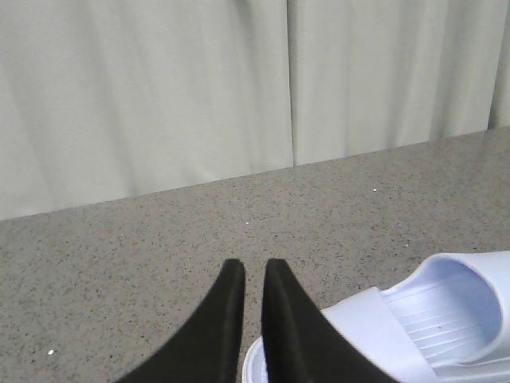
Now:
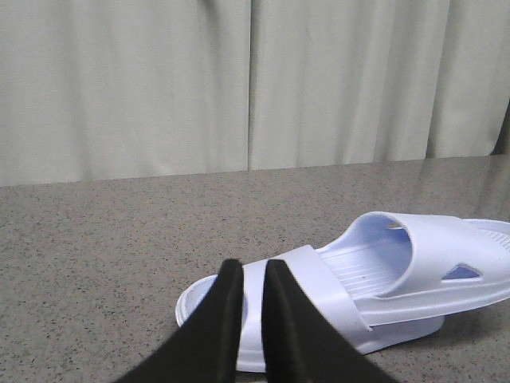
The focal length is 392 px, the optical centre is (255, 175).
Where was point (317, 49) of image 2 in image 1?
[364, 27]
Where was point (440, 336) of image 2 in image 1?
out of view
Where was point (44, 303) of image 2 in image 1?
[111, 358]
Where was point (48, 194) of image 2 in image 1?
[98, 217]
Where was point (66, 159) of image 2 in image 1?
[111, 178]
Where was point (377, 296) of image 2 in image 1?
[461, 363]
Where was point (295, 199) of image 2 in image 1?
[348, 201]
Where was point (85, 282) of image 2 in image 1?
[147, 329]
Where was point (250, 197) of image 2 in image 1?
[300, 203]
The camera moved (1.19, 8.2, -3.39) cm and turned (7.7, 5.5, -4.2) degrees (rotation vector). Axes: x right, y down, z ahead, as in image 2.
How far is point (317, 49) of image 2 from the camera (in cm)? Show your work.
Match in image 1: (364, 27)
Lens distortion: small
With the camera's turn undone = (364, 27) rotated by (-7.7, -5.5, 4.2) degrees = (329, 94)
Shift in y = 94 - 49 = 45 px
Pixels from centre = 94 - 175 = -81 px
Depth = (focal length * move down - pixels from centre * move ahead) / shift = (392 * 8.2 - (-81) * (-3.39)) / 45 = (3214.4 - 274.59) / 45 = 2939.81 / 45 = 65.3 cm
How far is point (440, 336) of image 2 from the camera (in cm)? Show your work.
Match in image 1: out of view, so can't triangulate
Estimated depth ~ 34.6 cm
